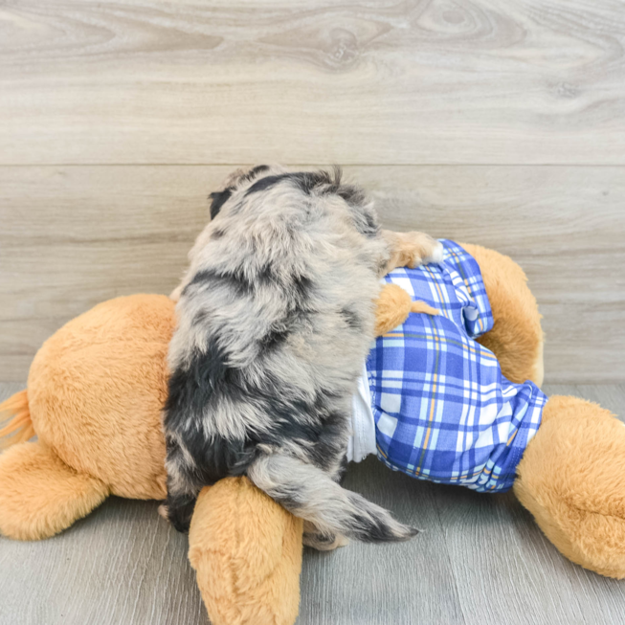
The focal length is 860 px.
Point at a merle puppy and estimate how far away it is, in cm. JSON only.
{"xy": [279, 346], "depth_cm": 61.9}
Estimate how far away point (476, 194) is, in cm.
85.2
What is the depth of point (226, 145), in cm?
83.3
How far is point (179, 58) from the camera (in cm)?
80.4
